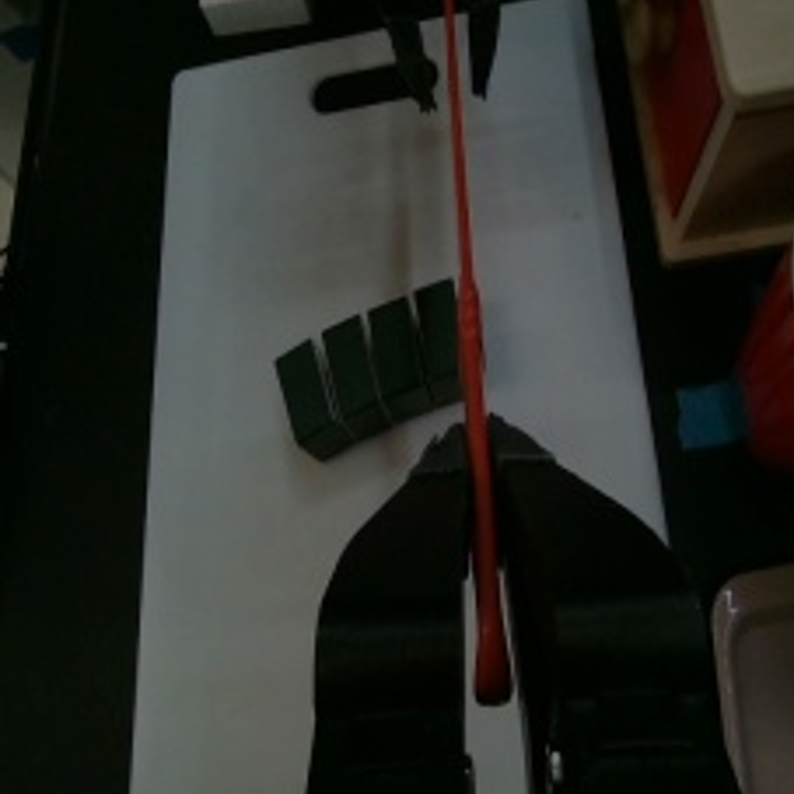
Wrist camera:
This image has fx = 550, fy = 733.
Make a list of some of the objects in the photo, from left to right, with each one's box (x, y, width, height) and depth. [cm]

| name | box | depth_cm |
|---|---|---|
| dark green block | [276, 339, 77, 123] | 25.7 |
| dark green block | [322, 315, 66, 126] | 25.9 |
| dark green block | [367, 297, 63, 123] | 26.1 |
| dark green block | [416, 280, 46, 126] | 26.6 |
| blue object | [679, 378, 70, 73] | 28.1 |

